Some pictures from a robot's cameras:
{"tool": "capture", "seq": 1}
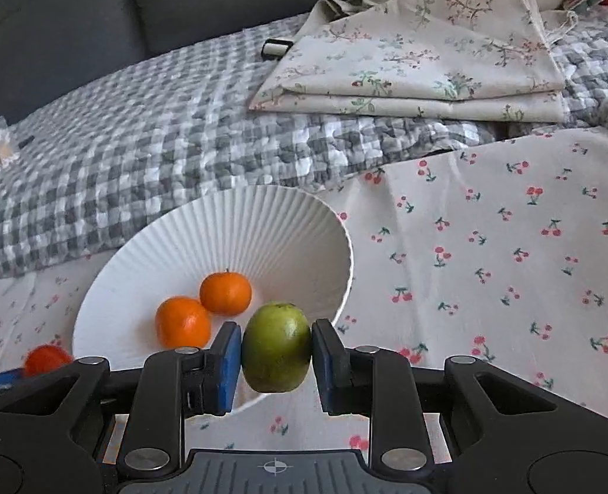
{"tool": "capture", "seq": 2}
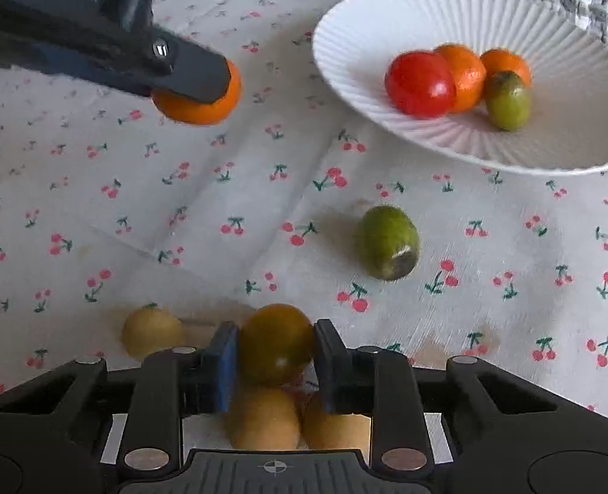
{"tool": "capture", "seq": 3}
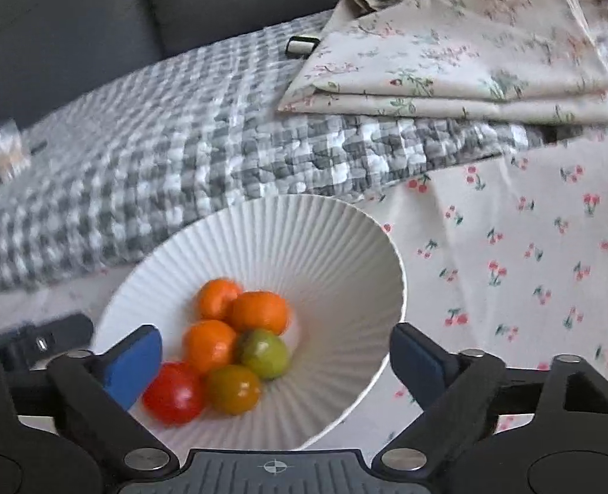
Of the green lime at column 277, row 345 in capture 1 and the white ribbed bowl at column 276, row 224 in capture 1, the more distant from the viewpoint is the white ribbed bowl.
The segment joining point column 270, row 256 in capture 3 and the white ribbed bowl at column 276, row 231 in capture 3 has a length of 0.019 m.
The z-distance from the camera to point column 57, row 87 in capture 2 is 0.309 m.
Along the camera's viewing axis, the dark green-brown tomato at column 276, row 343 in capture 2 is 0.129 m out.
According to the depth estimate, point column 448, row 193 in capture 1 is 0.325 m from the camera.
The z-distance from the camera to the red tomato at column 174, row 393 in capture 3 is 0.222 m.
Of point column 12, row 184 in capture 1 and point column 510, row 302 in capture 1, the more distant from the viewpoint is point column 12, row 184 in capture 1.
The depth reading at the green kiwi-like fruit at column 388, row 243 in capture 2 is 0.176 m.
